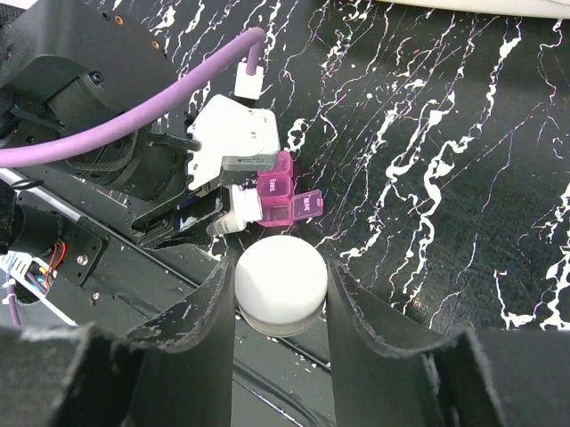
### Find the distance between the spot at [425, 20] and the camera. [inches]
That's 16.4 in.

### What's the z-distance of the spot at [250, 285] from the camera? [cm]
The spot at [250, 285] sits about 13.3 cm away.

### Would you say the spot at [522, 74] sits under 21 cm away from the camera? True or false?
false

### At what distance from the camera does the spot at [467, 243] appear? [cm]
34.4 cm.

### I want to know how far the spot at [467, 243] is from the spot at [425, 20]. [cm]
Around 27.3 cm.

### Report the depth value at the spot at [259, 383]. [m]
I'd say 0.369 m.

